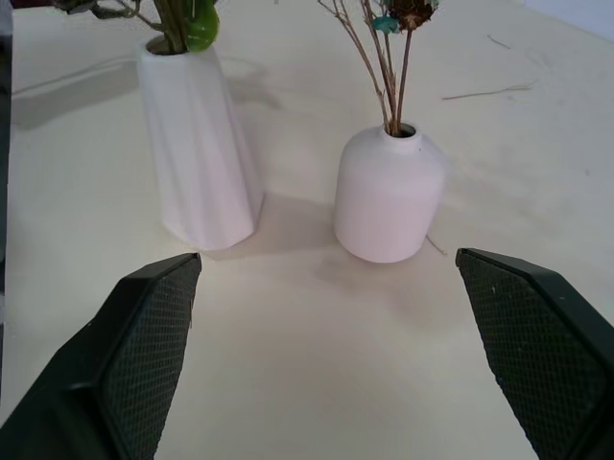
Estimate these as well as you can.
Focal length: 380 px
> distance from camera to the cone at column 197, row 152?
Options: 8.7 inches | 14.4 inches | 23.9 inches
8.7 inches
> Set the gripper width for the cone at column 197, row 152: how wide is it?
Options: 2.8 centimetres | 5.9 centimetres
5.9 centimetres
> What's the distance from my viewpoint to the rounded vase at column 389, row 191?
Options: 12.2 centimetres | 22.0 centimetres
22.0 centimetres
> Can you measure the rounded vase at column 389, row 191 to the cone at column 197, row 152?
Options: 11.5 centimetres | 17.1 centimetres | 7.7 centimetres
11.5 centimetres
